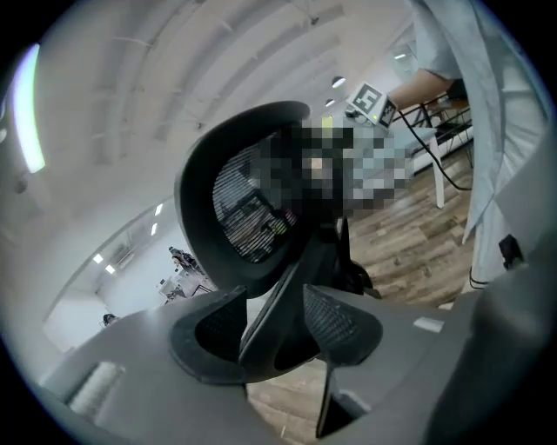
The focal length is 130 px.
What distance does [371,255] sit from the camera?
3.569 ft

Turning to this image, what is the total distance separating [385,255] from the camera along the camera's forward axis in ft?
3.197

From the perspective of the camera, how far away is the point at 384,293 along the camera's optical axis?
0.765m

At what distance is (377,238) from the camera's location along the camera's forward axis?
45.68 inches

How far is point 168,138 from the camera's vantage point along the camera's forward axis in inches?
94.11

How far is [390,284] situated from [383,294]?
0.310 feet

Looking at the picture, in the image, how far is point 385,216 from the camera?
4.128 ft

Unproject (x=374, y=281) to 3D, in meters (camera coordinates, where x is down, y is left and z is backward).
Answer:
(0.480, -0.798, -0.891)

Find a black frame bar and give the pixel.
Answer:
(281,295)

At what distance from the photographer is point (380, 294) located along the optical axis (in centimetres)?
78.1

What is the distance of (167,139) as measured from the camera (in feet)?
7.848

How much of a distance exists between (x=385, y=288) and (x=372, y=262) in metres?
0.288

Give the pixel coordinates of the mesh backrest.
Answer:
(244, 209)

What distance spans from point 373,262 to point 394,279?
251 mm

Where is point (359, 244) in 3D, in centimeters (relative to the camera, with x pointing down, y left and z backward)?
(23.0, -86.7, -127.2)

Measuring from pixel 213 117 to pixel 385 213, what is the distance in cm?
429.5
